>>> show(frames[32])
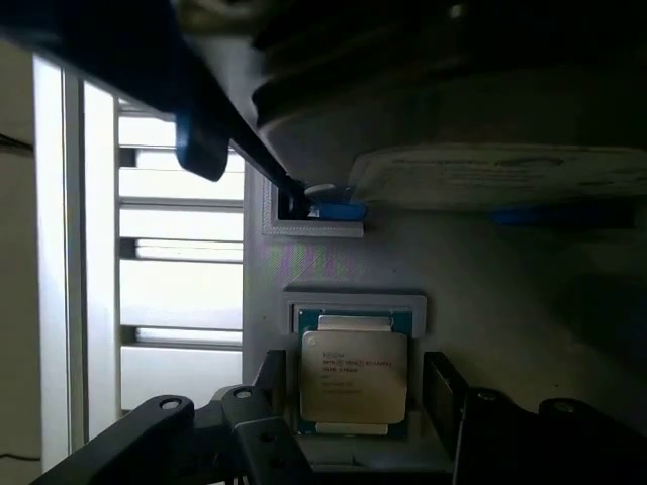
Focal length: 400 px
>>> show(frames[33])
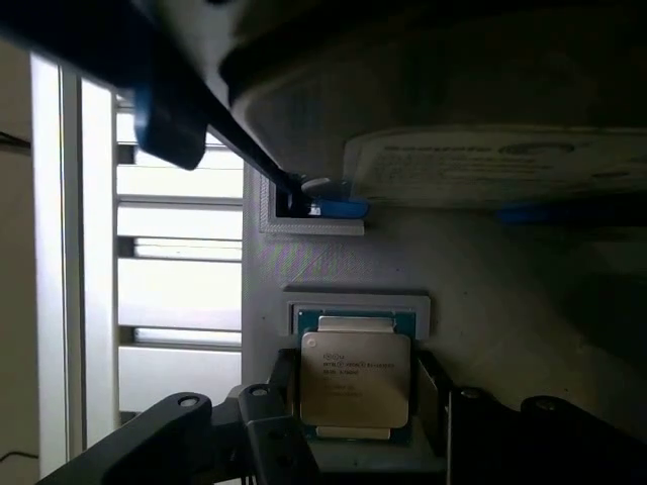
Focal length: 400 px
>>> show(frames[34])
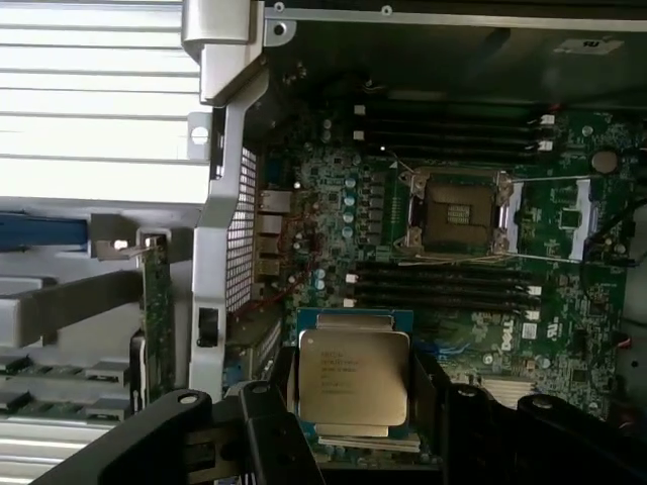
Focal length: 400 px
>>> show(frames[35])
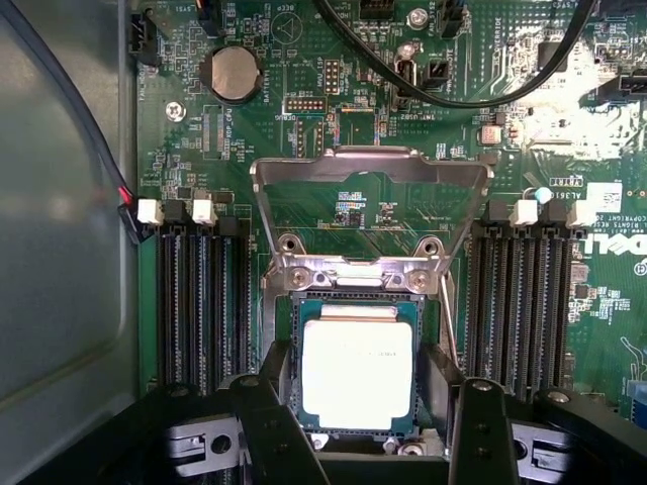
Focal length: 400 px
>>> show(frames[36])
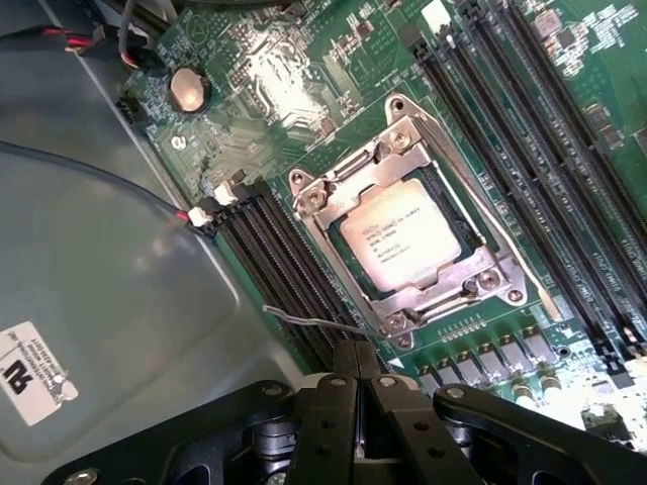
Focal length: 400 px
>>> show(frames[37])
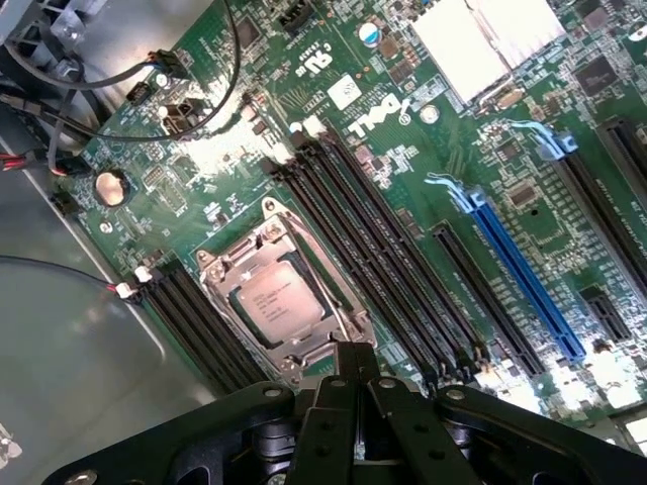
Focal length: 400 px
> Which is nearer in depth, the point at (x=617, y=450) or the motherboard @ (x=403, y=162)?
The point at (x=617, y=450)
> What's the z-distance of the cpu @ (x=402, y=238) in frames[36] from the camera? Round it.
7 inches
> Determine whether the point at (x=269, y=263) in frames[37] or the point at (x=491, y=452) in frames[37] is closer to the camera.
The point at (x=491, y=452) in frames[37]
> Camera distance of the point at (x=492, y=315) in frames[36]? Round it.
7 inches
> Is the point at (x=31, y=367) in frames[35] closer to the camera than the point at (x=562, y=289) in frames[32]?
Yes
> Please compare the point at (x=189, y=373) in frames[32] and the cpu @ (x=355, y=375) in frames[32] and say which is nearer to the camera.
The cpu @ (x=355, y=375) in frames[32]
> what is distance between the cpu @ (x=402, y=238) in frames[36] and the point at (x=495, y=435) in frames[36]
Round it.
4 inches
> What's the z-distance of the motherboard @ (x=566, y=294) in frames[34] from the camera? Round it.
13 inches
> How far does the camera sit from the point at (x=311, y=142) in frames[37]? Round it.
8 inches
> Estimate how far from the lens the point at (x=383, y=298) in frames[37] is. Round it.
9 inches
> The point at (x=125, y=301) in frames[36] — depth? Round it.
6 inches
